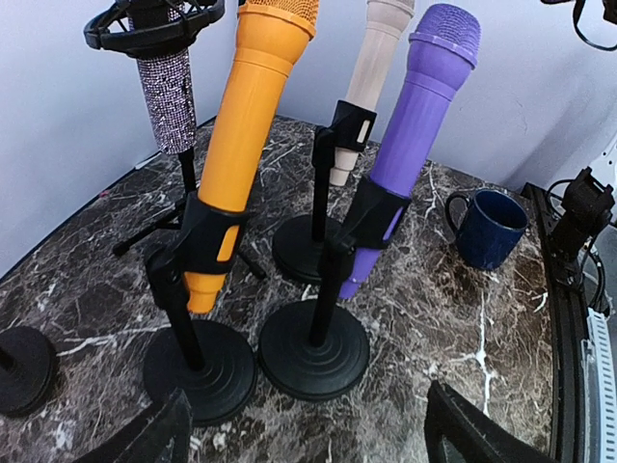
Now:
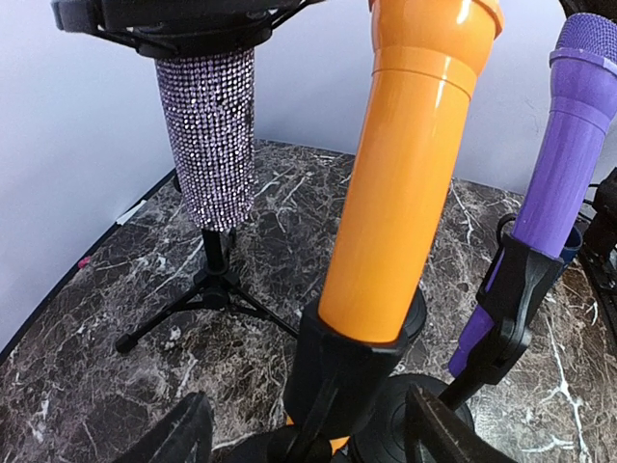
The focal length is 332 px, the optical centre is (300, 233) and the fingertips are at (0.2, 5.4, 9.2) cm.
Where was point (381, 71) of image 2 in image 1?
[233, 62]
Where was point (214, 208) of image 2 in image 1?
[167, 139]
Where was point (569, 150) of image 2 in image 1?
[410, 111]
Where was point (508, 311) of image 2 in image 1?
[343, 223]
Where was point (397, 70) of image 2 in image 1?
[240, 62]
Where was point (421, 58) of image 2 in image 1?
[250, 54]
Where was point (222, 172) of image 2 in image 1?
[168, 117]
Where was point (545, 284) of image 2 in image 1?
[383, 210]
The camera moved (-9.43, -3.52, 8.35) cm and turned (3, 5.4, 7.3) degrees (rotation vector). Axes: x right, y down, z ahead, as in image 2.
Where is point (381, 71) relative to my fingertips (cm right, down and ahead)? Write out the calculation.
Same point in image 1: (233, 62)
Lens distortion: too large to triangulate
Estimated depth ≈ 9.6 cm
Right of the camera ≈ 2.6 cm
Down from the camera ≈ -5.2 cm
Offset = (right, down, depth) - fingertips = (2.6, -5.2, 9.6) - (0.2, 5.4, 9.2) = (2.4, -10.6, 0.4) cm
Between the fingers? no
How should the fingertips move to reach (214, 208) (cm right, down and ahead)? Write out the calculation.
Same point in image 1: (167, 139)
Lens distortion: too large to triangulate
Estimated depth ≈ 14.8 cm
Right of the camera = (x - centre x) × depth / focal length = (214 - 300) × 14.8 / 332 = -3.8 cm
Down from the camera = (y - centre y) × depth / focal length = (208 - 233) × 14.8 / 332 = -1.1 cm
Offset = (right, down, depth) - fingertips = (-3.8, -1.1, 14.8) - (0.2, 5.4, 9.2) = (-4.0, -6.5, 5.6) cm
Between the fingers? no
